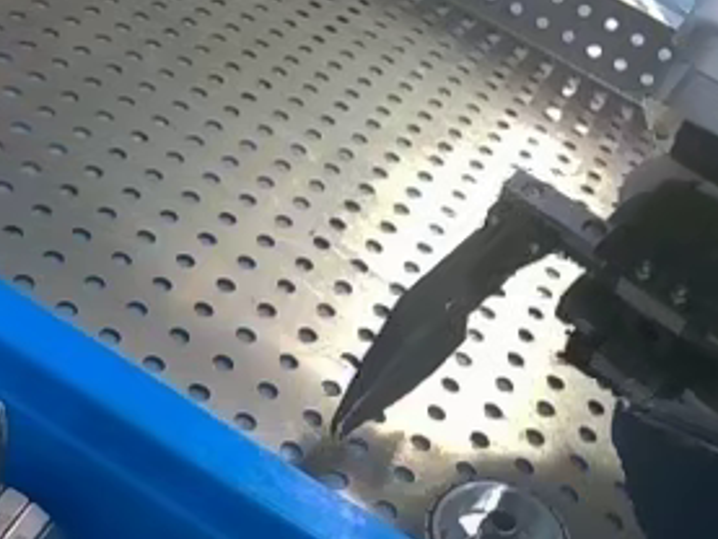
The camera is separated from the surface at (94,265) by 11.7 in.
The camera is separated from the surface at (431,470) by 11.3 in.
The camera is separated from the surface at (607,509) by 12.0 in.
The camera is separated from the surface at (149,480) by 7.5 in.
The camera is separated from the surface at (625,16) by 21.2 in.
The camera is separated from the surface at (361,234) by 14.3 in.
